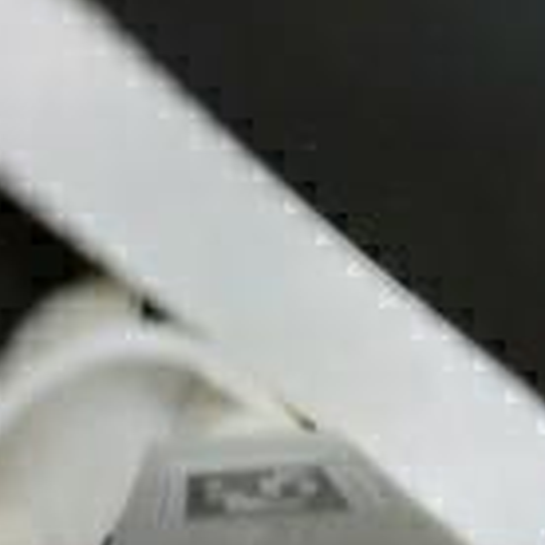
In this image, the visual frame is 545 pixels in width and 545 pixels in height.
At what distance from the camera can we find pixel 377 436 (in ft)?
0.42

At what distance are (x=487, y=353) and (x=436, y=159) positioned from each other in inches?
1.25

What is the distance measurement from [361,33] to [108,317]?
0.229 feet

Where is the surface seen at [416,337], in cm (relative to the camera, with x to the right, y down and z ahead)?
(2.9, 0.7, 12.8)

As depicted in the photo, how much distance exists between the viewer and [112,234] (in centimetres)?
11.6

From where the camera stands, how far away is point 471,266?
0.526 ft

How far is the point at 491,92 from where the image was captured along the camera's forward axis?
156 millimetres

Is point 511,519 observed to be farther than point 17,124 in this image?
Yes

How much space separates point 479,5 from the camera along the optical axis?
0.15m

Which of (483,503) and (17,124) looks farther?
(483,503)

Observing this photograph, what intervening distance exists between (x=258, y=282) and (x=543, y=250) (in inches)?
3.22

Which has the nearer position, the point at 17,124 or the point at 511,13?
the point at 17,124

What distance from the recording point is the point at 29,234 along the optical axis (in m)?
0.14

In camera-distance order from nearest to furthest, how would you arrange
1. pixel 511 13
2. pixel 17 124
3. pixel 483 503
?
pixel 17 124, pixel 483 503, pixel 511 13

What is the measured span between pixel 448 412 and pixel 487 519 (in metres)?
0.02

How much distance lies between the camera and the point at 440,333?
0.13 m

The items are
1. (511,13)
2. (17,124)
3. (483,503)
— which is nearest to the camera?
(17,124)

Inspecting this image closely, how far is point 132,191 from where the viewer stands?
116 millimetres

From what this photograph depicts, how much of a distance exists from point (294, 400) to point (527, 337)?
72 millimetres

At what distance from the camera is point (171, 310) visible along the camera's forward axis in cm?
12.1

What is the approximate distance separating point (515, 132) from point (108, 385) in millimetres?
104

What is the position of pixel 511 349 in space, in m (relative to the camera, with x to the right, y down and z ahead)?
(0.061, 0.011, 0.164)

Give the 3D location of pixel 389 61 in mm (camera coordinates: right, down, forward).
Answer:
(28, -28, 151)
